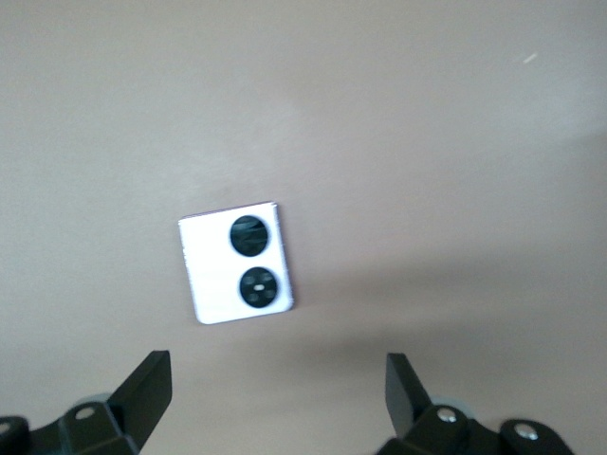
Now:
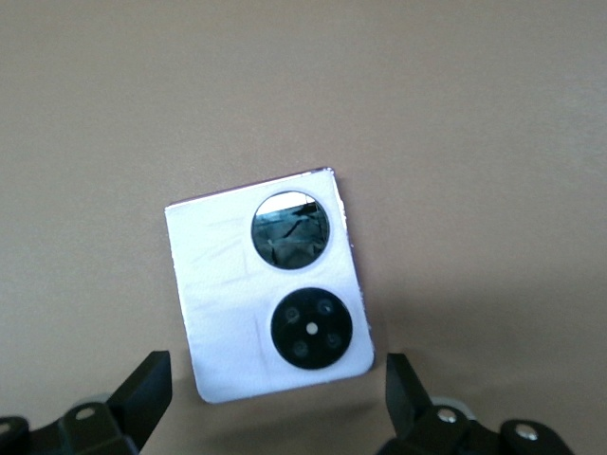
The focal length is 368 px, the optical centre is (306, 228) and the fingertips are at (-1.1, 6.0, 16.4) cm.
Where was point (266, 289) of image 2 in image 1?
[236, 266]
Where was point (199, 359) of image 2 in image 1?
[200, 302]
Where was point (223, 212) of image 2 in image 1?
[213, 225]
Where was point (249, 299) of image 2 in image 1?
[227, 271]
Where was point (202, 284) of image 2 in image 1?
[201, 263]
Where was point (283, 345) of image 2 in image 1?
[244, 295]
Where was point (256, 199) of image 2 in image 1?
[232, 218]
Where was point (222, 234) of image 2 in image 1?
[213, 236]
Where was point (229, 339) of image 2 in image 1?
[215, 292]
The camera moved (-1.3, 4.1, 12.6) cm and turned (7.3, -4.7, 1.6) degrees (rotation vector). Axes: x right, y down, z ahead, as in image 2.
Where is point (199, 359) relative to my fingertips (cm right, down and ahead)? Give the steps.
In image 1: (200, 302)
Lens distortion: small
Without the rotation = (200, 302) rotated by (-7.3, 4.7, -1.6) degrees = (232, 353)
Parallax in x = 232 - 199 = 33 px
Pixels from centre = 232 - 306 = -74 px
Depth = (focal length * move right - pixels from centre * move ahead) / parallax = (368 * (-1.3) - (-74) * 12.6) / 33 = (-478.4 - (-932.4)) / 33 = 454 / 33 = 13.8 cm
Right of the camera = (x - centre x) * depth / focal length = (199 - 306) * 13.8 / 368 = -4.0 cm
Down from the camera = (y - centre y) * depth / focal length = (359 - 228) * 13.8 / 368 = 4.9 cm
From the fingertips = (right, down, depth) - fingertips = (-4.0, 4.9, 13.8) - (-1.1, 6.0, 16.4) = (-2.9, -1.1, -2.6) cm
Would the fingertips close on that exact spot? maybe
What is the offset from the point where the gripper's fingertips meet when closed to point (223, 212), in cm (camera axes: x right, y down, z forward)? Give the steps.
In image 1: (213, 225)
Lens distortion: small
Without the rotation = (213, 225) rotated by (-7.3, 4.7, -1.6) degrees = (245, 274)
Parallax in y = 274 - 212 = 62 px
Pixels from centre = 274 - 228 = 46 px
Depth = (focal length * move down - pixels from centre * move ahead) / parallax = (368 * 4.1 - 46 * 12.6) / 62 = (1508.8 - 579.6) / 62 = 929.2 / 62 = 15.0 cm
Right of the camera = (x - centre x) * depth / focal length = (223 - 306) * 15.0 / 368 = -3.4 cm
Down from the camera = (y - centre y) * depth / focal length = (212 - 228) * 15.0 / 368 = -0.7 cm
From the fingertips = (right, down, depth) - fingertips = (-3.4, -0.7, 15.0) - (-1.1, 6.0, 16.4) = (-2.3, -6.7, -1.4) cm
Would the fingertips close on that exact spot? no
